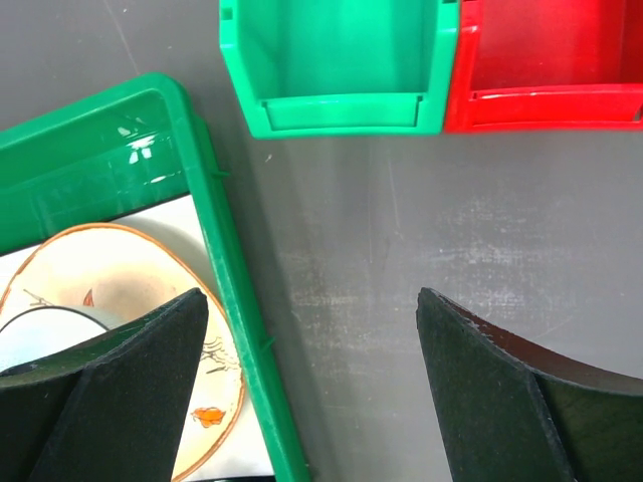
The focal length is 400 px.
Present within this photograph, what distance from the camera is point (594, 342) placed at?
26.4cm

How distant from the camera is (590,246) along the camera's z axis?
0.259 m

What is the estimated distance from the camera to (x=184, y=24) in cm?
29.0

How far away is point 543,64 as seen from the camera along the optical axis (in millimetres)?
250

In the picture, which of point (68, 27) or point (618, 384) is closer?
point (618, 384)

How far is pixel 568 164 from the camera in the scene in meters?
0.257

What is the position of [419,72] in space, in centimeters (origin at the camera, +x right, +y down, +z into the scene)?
(6.6, -11.5, 26.3)

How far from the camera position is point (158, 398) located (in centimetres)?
10.2

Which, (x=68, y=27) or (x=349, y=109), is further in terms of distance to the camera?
(x=68, y=27)

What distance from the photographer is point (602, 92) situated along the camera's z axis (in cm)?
20.8

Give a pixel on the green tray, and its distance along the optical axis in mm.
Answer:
(226,261), 240 mm

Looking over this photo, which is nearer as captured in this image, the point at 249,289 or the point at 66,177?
the point at 249,289

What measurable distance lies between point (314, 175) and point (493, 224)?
12.9 centimetres

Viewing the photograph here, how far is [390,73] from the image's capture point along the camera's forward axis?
0.267 m

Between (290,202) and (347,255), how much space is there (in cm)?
5.7

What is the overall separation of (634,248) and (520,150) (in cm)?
9.8

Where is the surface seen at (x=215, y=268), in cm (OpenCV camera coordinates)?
(-6.5, 1.5, 24.0)

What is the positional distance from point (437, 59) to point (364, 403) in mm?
235
